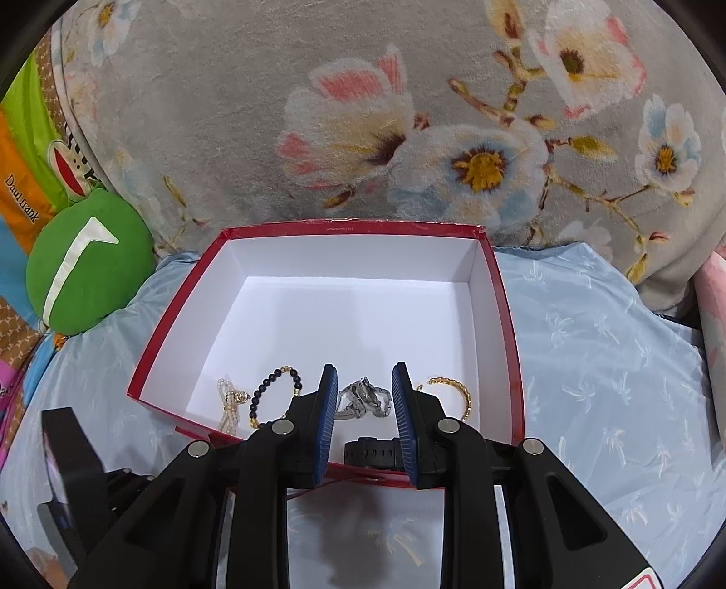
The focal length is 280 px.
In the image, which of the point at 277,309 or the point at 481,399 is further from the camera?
the point at 277,309

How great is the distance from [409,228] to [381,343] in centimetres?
13.0

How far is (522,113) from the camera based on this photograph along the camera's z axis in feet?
0.737

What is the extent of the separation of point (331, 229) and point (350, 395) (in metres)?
0.185

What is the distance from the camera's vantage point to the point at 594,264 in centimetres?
33.5

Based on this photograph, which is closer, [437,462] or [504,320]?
[437,462]

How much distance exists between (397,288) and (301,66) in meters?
0.295

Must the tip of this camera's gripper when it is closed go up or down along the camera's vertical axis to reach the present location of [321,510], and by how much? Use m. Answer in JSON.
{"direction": "down", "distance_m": 0.142}

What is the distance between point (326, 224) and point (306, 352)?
0.147 meters

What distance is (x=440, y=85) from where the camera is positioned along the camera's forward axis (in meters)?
0.228

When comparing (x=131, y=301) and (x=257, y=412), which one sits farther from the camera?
(x=131, y=301)

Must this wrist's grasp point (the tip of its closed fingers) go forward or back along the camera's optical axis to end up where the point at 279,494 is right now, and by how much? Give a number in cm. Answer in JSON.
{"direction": "back", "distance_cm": 7.7}

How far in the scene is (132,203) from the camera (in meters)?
0.417

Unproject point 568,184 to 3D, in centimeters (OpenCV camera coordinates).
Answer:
(27.6, -16.3, 28.2)

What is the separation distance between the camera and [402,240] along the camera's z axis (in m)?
0.313

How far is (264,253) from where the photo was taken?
0.356m

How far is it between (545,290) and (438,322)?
0.167m

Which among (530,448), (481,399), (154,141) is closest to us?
(530,448)

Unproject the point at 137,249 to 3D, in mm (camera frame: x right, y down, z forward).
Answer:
(-485, -118, 447)

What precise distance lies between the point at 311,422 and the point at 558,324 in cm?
34.3

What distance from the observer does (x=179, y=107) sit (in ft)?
0.833

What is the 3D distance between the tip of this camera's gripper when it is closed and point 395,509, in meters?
0.154

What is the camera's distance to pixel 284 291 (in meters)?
0.370

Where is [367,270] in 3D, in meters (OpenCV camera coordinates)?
(0.004, -0.043, 0.356)

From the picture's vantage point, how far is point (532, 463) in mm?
56

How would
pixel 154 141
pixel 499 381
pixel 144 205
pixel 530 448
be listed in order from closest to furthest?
pixel 530 448 → pixel 499 381 → pixel 154 141 → pixel 144 205

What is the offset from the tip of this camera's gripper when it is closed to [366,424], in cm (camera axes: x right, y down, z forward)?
(0.0, 7.7, 12.0)
